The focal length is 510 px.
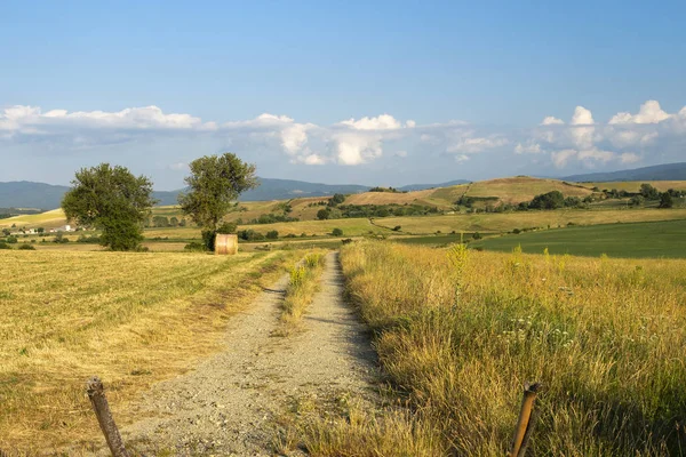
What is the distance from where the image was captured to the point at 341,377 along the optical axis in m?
8.07

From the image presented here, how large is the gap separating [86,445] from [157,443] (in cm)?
77

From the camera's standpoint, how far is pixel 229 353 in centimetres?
1055

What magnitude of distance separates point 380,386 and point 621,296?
6343 mm

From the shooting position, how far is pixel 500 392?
5.55m

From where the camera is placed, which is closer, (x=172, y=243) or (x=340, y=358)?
(x=340, y=358)

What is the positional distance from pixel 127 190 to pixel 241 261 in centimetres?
2556

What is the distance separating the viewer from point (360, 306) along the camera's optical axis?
15.1 m

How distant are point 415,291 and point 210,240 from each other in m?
43.4

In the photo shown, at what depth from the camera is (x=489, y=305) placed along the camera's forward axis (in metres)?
9.68

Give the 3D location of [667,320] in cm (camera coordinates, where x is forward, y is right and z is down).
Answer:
(761, 485, 138)

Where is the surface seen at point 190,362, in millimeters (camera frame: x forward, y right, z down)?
(9773, -2933, 2582)

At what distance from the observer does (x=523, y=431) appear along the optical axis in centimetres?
343

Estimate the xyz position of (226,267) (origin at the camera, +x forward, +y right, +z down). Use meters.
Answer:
(29.11, -6.64, 2.26)

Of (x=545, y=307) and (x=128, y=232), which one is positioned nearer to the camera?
(x=545, y=307)

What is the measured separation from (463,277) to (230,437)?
973 centimetres

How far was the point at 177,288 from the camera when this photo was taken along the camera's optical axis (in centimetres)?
1870

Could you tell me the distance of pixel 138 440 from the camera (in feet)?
18.6

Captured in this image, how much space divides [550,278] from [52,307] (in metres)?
14.9

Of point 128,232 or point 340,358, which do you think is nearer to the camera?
point 340,358

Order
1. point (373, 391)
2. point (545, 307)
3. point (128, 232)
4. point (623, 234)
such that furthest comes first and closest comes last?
point (623, 234) > point (128, 232) > point (545, 307) > point (373, 391)

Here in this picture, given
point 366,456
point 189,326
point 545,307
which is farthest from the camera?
point 189,326

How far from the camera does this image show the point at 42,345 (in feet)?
32.6
